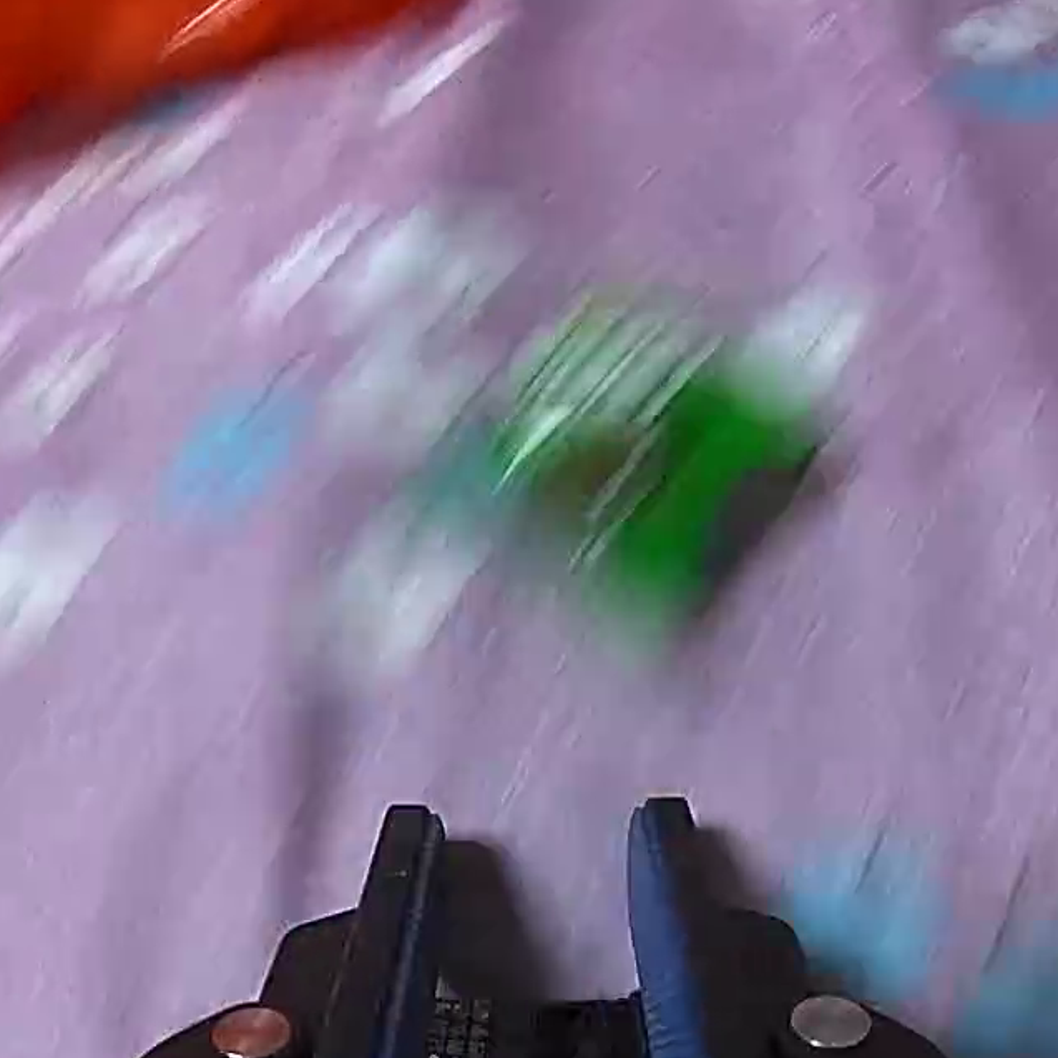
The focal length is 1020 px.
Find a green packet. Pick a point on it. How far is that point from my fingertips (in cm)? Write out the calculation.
Where the fingertips would meet: pixel (536, 856), depth ~ 12.9 cm
Green packet: pixel (635, 447), depth ~ 15.0 cm
Forward = object depth - fingertip depth = 15.0 - 12.9 = 2.1 cm
Right of the fingertips ~ 1.5 cm
Down from the fingertips ~ -5.5 cm
Total distance = sqrt(forward**2 + right**2 + down**2) = sqrt(2.1**2 + 1.5**2 + (-5.5)**2) = 6.1 cm
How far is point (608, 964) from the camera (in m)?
0.116
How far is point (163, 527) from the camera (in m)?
0.156
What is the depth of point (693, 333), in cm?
16.0
